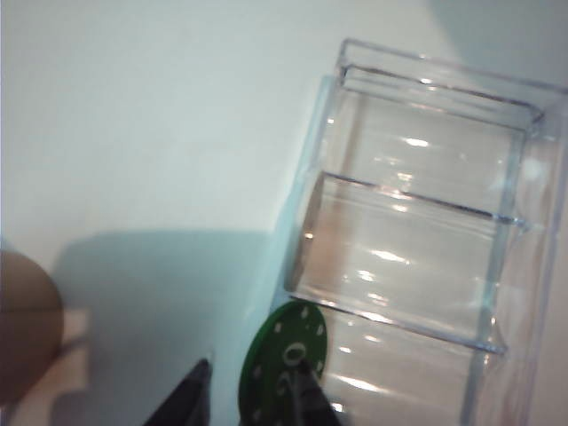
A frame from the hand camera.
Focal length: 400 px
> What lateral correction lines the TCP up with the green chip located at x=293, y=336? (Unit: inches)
Right 0.4 inches.
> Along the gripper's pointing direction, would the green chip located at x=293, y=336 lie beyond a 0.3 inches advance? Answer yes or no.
Yes.
